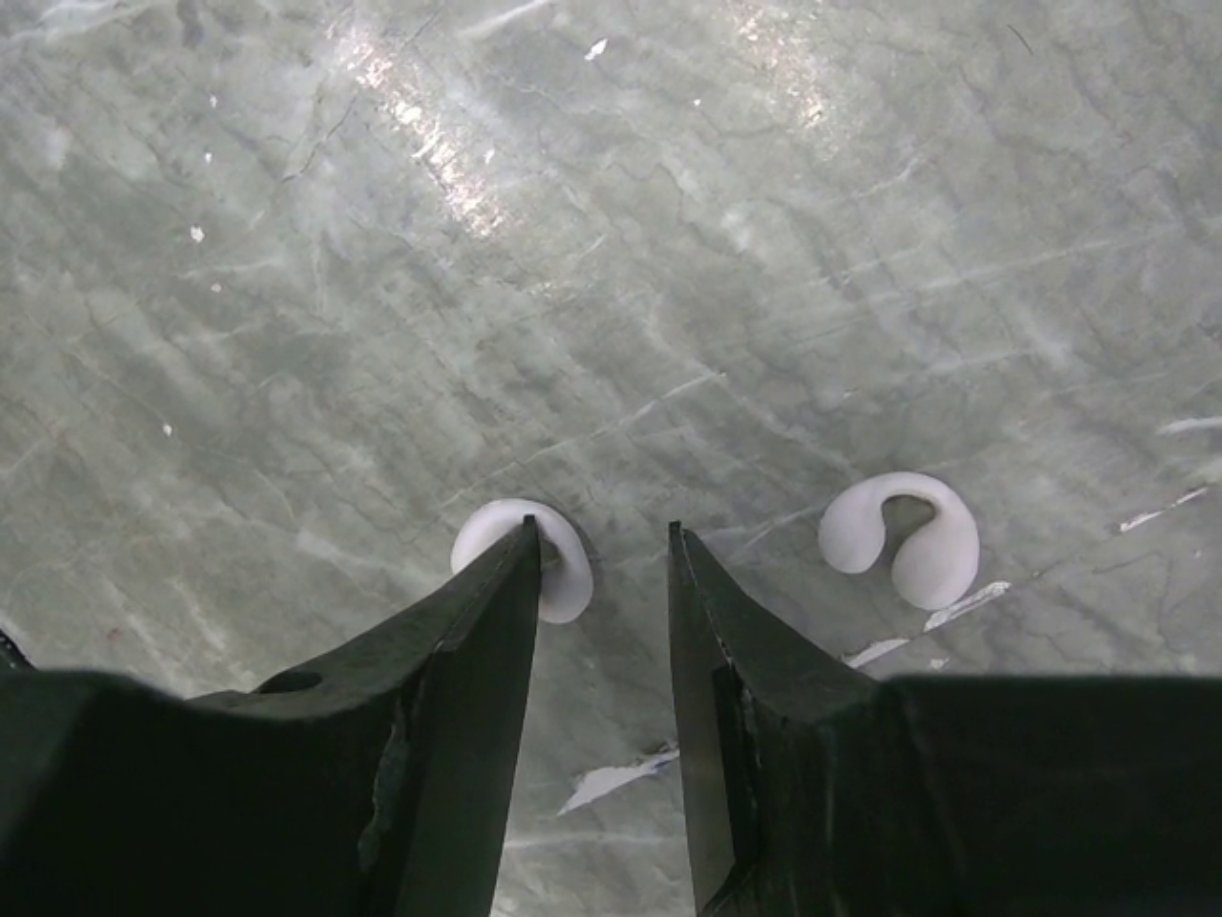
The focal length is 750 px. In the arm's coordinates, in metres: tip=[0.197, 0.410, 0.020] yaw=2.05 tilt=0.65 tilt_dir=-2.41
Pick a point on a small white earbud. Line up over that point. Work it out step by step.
Small white earbud: at (566, 593)
Spot straight below the gripper: (605, 536)
Gap right in the image ≈ -0.009 m
Gap up in the image ≈ -0.012 m
Image right, in the arm's axes = (cos(yaw), sin(yaw)) = (cos(2.05), sin(2.05)) = (-0.461, 0.887)
Image up, in the arm's axes = (-sin(yaw), cos(yaw)) = (-0.887, -0.461)
Move = gap right × image right + gap up × image up = -0.009 × (-0.461, 0.887) + (-0.012) × (-0.887, -0.461) = (0.015, -0.002) m
Goal = tip + move = (0.197, 0.410) + (0.015, -0.002) = (0.212, 0.408) m
Distance to move = √(0.015² + (-0.002)²) = 0.015 m
Lined up before moving (within 0.02 m)? 0.015 < 0.02, so yes
